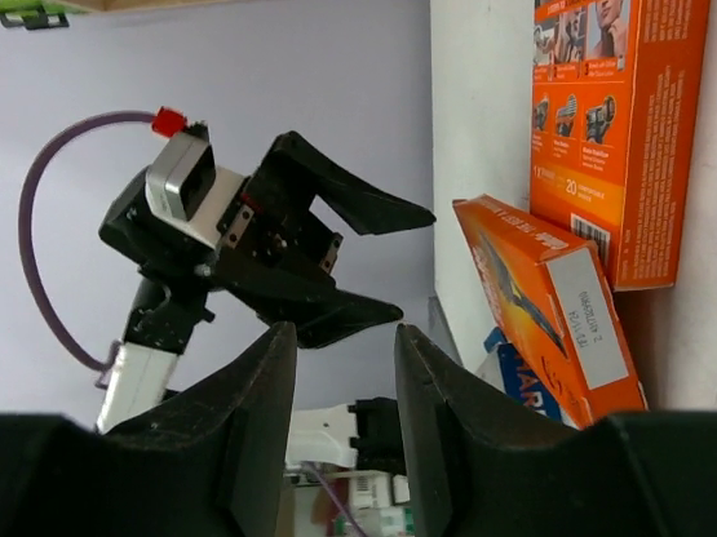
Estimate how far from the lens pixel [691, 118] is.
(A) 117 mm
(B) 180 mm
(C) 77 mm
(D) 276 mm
(B) 180 mm
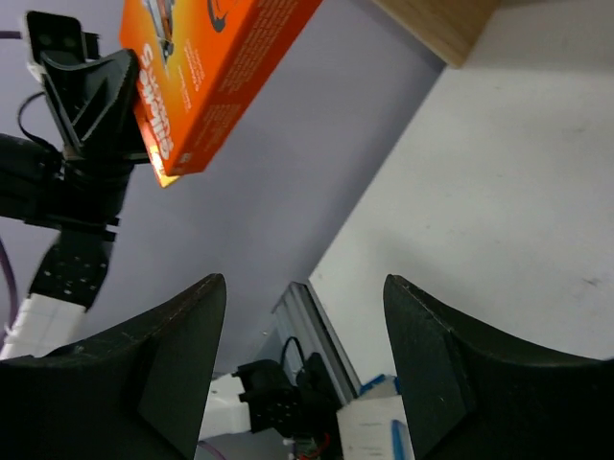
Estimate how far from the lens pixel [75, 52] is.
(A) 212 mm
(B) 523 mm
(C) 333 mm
(C) 333 mm
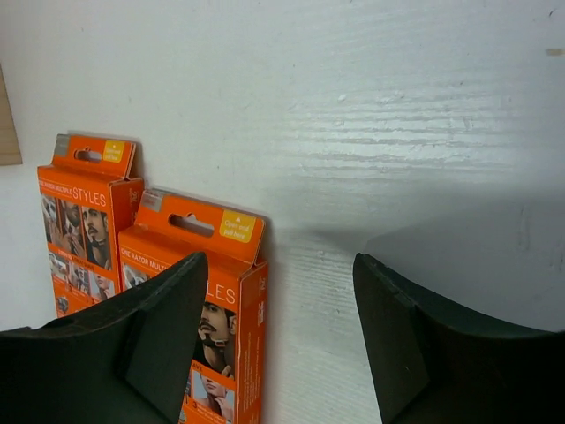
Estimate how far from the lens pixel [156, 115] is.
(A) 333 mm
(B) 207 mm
(B) 207 mm
